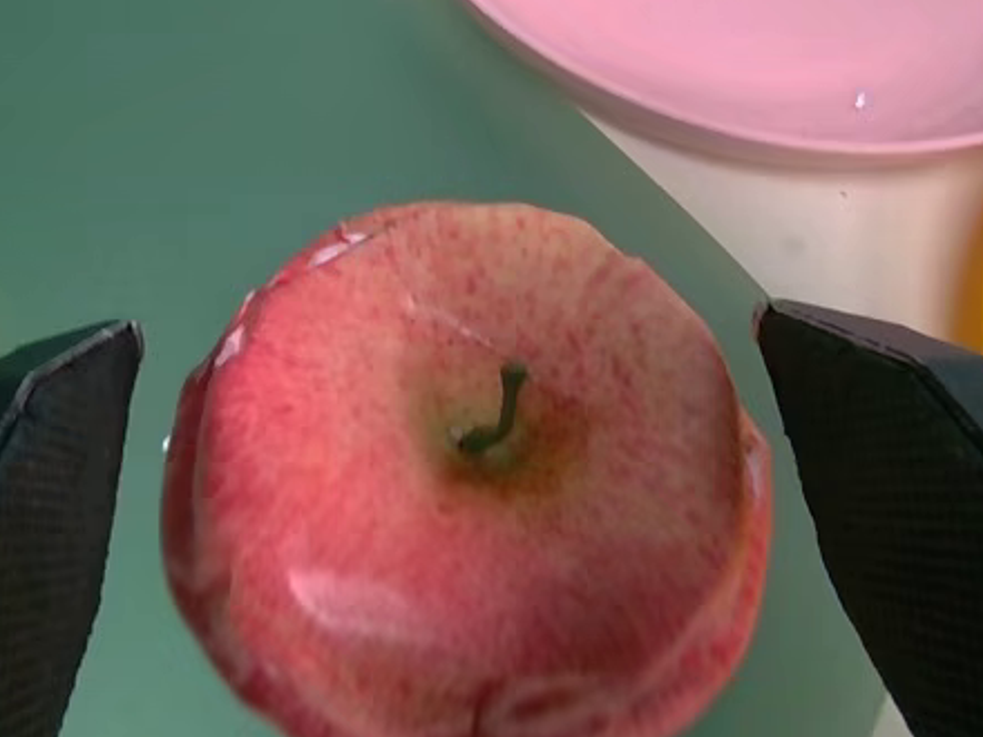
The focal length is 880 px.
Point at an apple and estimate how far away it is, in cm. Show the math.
Position in the image: (465, 512)
Edge pixels: (237, 315), (711, 699)
Span in the image = sqrt((711 - 237)^2 + (699 - 315)^2) = 610 px
Actual span ≈ 6.3 cm
Distance from the camera = focal length * actual span / span in the image = 880 * 6.3 / 610 = 9.1 cm
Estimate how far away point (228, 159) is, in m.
0.21
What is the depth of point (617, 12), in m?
0.24
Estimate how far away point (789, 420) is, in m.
0.09
